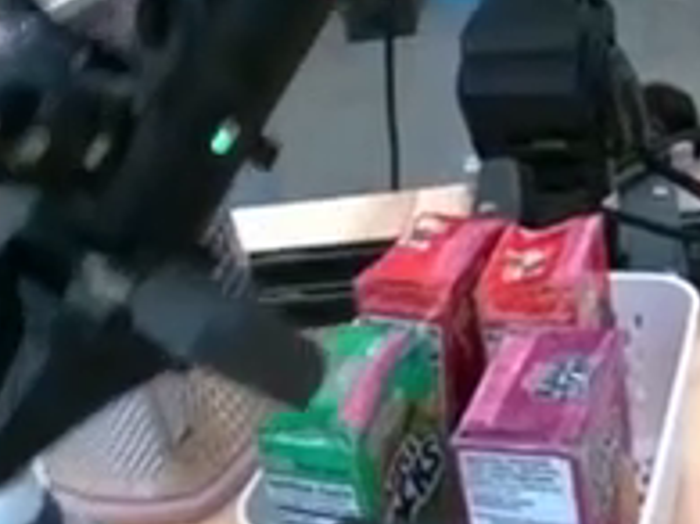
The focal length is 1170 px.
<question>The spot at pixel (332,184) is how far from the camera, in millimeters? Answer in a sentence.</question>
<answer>In camera coordinates, the spot at pixel (332,184) has a depth of 2994 mm.</answer>
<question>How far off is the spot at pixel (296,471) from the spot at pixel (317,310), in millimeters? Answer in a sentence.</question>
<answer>A string stretched from the spot at pixel (317,310) to the spot at pixel (296,471) would measure 316 mm.</answer>
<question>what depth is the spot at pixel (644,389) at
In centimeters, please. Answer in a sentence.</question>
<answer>The distance from the camera to the spot at pixel (644,389) is 53.8 cm.</answer>
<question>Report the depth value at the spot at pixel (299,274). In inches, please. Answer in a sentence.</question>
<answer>Measured from the camera, the spot at pixel (299,274) is 29.7 in away.</answer>
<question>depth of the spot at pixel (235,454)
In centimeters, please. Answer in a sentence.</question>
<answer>The distance from the camera to the spot at pixel (235,454) is 59.2 cm.</answer>
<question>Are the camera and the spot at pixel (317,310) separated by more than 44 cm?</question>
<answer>yes</answer>
